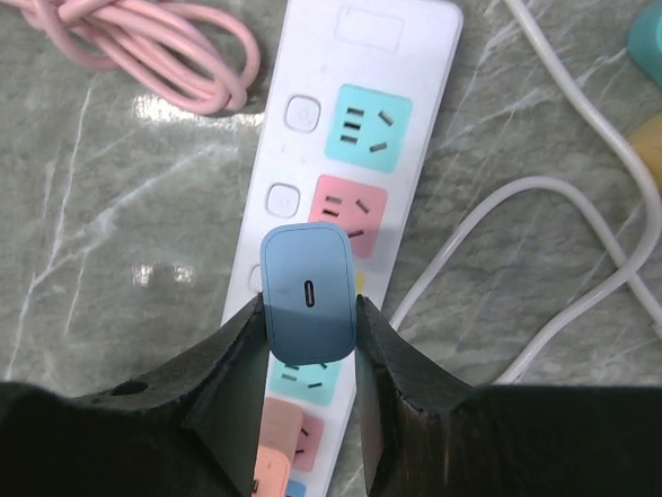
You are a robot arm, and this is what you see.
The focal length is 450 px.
Q: how much behind the blue plug at (309, 282) is the spot at pixel (382, 237)
A: roughly 8 cm
Q: What margin of depth does the spot at pixel (531, 20) have over the spot at pixel (220, 434)?
A: roughly 13 cm
Q: How far would I have to move to get from the blue plug at (309, 282) to the spot at pixel (594, 86) in a straight line?
A: roughly 19 cm
